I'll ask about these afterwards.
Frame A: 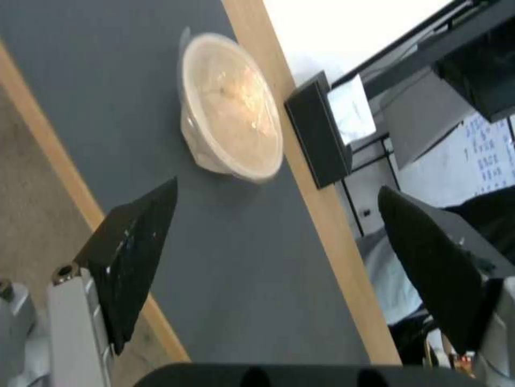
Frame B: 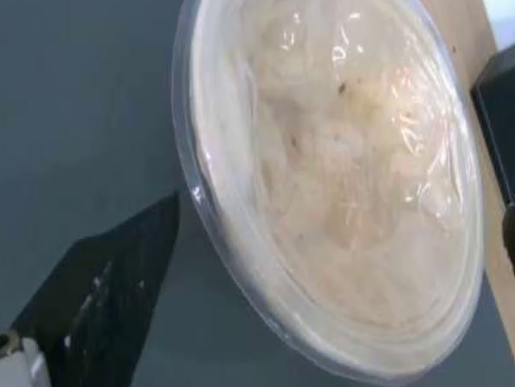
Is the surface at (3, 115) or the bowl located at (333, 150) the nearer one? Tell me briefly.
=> The surface at (3, 115) is in front.
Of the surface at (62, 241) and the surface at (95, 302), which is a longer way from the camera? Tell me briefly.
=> The surface at (62, 241).
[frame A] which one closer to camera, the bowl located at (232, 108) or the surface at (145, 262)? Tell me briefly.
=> That would be the surface at (145, 262).
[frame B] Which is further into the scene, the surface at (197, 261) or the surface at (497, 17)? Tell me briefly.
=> The surface at (497, 17), I'd say.
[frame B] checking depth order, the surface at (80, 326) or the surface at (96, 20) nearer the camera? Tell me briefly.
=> The surface at (80, 326), it seems.
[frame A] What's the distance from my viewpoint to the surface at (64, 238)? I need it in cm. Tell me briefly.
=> 88.8cm, roughly.
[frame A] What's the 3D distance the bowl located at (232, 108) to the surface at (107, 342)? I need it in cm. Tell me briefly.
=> Around 34.0cm, point to point.
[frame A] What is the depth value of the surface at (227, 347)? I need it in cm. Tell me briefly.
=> Roughly 31.2cm.
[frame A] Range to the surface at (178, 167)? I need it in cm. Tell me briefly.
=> The camera is 31.8cm from the surface at (178, 167).
